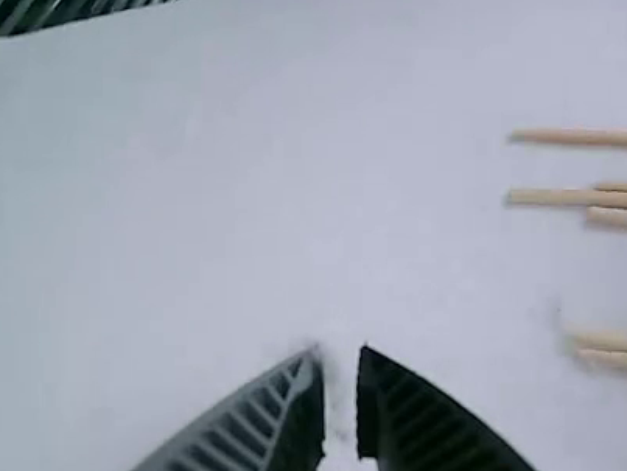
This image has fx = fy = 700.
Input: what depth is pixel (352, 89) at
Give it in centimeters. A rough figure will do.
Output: Pixel (352, 89) has a depth from the camera of 37 cm.
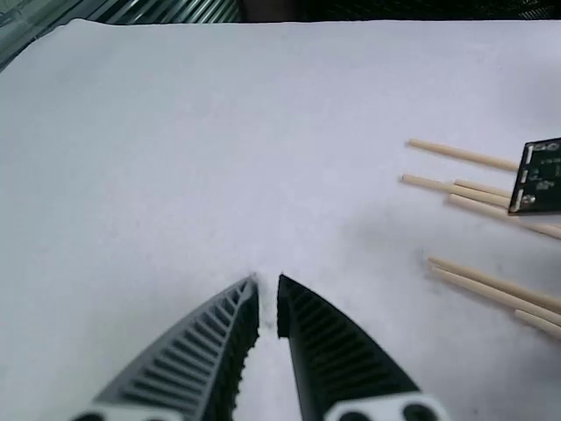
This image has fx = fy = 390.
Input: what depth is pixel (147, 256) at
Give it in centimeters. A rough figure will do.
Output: Pixel (147, 256) has a depth from the camera of 27 cm.
